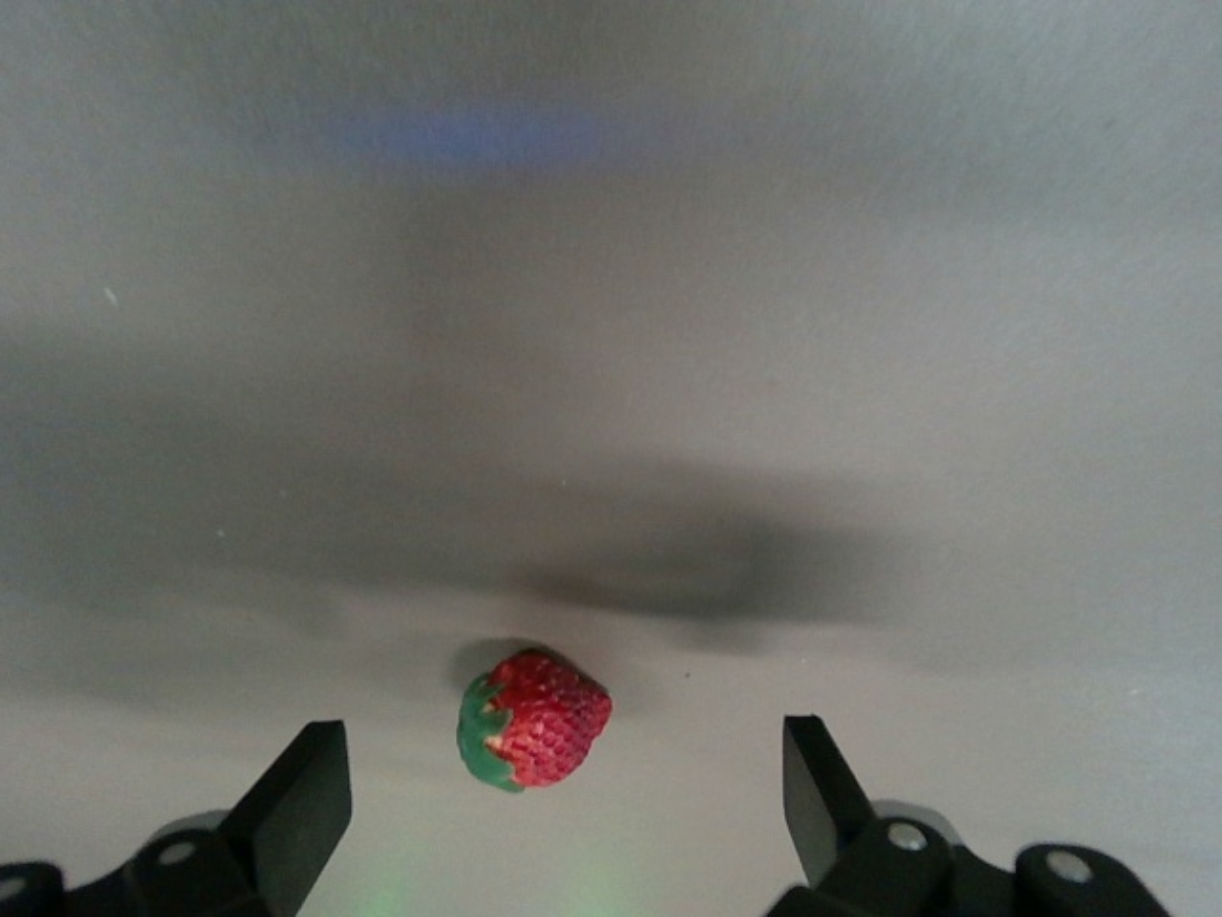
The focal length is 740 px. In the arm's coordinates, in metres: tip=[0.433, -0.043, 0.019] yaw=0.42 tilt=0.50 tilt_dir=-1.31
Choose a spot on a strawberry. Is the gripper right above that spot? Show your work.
Strawberry: at (531, 717)
Spot straight below the gripper: (580, 639)
Gap right in the image: about -0.010 m
Gap up in the image: about -0.009 m
Image right, in the arm's axes = (cos(yaw), sin(yaw)) = (cos(0.42), sin(0.42)) = (0.913, 0.408)
Image up, in the arm's axes = (-sin(yaw), cos(yaw)) = (-0.408, 0.913)
Move = gap right * image right + gap up * image up = -0.010 * (0.913, 0.408) + (-0.009) * (-0.408, 0.913) = (-0.005, -0.012) m
Target = tip + move = (0.433, -0.043) + (-0.005, -0.012) = (0.428, -0.055) m
Length of the move = sqrt((-0.005)^2 + (-0.012)^2) = 0.013 m
Lined up (within 0.02 m)? 0.013 < 0.02, so yes
